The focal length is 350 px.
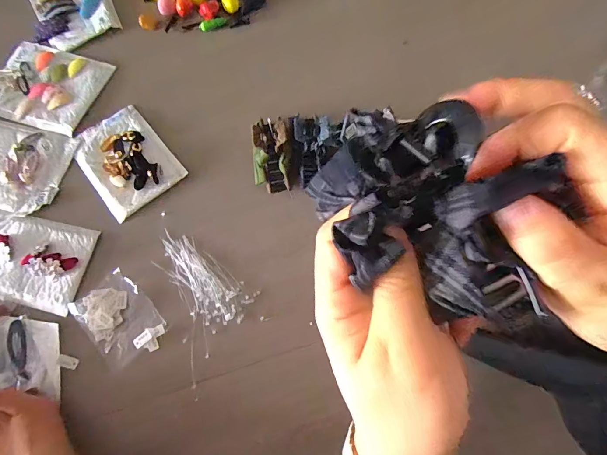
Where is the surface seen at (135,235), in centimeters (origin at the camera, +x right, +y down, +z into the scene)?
(-25.2, 1.1, 50.1)

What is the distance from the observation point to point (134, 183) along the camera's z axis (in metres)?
0.517

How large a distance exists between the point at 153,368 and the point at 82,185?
308mm

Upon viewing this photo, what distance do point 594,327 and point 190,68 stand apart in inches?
25.04

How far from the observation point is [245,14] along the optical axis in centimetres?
63.7

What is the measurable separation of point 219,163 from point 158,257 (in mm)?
174

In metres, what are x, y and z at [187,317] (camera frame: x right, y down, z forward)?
(-0.159, 0.122, 0.462)

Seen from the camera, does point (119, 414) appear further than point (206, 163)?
No

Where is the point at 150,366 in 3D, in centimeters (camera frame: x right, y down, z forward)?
(-20.0, 18.1, 44.0)

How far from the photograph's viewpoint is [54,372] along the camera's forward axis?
1.401 feet

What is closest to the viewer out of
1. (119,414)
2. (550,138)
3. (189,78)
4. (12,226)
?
(550,138)

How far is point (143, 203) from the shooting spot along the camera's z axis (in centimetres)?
51.3

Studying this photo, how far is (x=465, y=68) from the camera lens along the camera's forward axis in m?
1.175

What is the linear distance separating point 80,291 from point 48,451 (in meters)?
0.192

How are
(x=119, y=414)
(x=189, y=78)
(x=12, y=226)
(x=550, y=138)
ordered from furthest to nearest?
(x=189, y=78)
(x=12, y=226)
(x=119, y=414)
(x=550, y=138)

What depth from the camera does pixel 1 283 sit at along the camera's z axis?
0.465 meters

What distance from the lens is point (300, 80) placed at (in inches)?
24.17

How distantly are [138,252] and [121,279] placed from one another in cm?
4.5

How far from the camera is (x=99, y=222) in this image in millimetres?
504

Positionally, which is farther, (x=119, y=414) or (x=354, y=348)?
(x=119, y=414)

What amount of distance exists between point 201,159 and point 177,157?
0.037 meters

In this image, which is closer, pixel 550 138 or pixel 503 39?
pixel 550 138

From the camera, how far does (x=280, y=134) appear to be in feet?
1.616
